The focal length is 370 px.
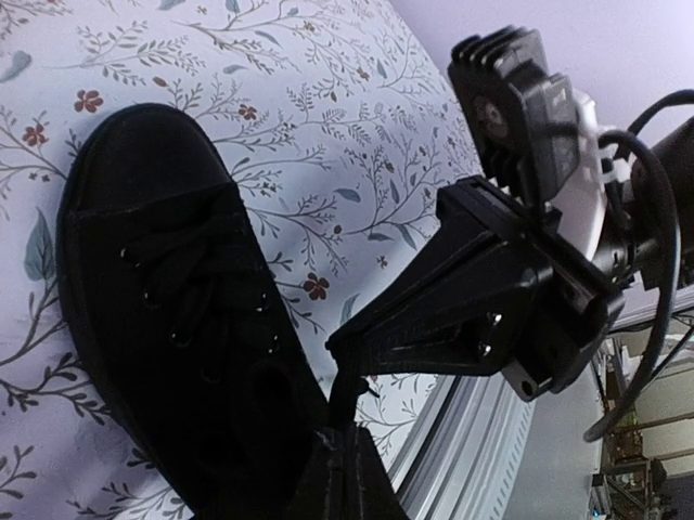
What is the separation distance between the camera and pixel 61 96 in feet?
0.455

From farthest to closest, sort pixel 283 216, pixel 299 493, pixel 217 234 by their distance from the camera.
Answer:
pixel 283 216 > pixel 217 234 > pixel 299 493

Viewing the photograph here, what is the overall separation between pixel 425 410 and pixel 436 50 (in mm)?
565

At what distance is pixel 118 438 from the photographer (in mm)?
118

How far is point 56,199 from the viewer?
12.9cm

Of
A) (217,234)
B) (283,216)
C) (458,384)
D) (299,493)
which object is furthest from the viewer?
(458,384)

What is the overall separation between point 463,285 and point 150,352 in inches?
4.51

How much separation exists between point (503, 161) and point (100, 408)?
0.177m

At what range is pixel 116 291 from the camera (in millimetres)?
111

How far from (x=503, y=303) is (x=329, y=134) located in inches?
7.95

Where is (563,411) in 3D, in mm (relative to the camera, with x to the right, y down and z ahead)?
(338, 241, 467)

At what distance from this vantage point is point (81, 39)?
152mm

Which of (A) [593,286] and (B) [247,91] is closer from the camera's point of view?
(A) [593,286]

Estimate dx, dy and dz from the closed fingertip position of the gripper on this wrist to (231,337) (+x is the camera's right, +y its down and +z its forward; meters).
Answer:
(-0.041, -0.022, 0.033)

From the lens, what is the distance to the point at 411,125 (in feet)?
1.276

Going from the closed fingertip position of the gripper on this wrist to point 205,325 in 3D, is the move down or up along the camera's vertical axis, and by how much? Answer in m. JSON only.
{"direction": "up", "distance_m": 0.027}

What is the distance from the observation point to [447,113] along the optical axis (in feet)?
1.605

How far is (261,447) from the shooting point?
11.5 cm

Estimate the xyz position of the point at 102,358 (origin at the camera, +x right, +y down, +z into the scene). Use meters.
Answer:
(-0.083, 0.035, 0.105)

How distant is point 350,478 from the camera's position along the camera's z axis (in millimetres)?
68

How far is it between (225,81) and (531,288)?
21.9 cm

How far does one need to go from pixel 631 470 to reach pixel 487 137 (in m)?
3.894

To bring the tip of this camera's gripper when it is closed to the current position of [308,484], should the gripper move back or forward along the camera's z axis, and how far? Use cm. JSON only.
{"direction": "back", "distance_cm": 2.8}

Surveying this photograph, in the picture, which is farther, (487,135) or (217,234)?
(217,234)

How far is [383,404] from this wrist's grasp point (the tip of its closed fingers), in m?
0.141

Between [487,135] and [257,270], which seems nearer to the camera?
[487,135]

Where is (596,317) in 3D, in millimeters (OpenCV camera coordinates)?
(94, 23, 114)
